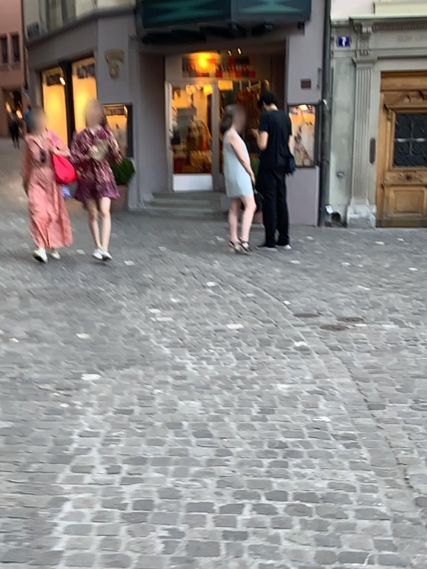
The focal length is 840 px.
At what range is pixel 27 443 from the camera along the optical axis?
3509 millimetres

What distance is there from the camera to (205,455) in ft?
11.2

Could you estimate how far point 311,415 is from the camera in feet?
13.0

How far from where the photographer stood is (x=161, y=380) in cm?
451

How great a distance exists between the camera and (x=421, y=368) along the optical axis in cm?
479

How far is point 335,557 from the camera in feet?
8.48

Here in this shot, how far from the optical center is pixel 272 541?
2.68 metres

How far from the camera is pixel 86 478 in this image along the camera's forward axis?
3152mm
